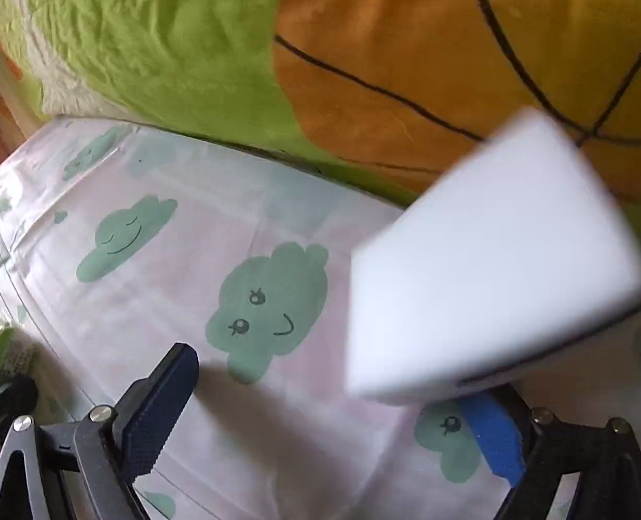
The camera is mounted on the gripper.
Prompt: Estimate depth: the surface at (318,509). I need it in cm.
Response: Approx. 8.7 centimetres

Prompt: Pick the nearer of the surface at (305,117) and the surface at (174,159).
Response: The surface at (305,117)

Prompt: Is the surface at (237,512) farther from the camera than the surface at (517,457), or is it the other way around?
Response: The surface at (237,512)

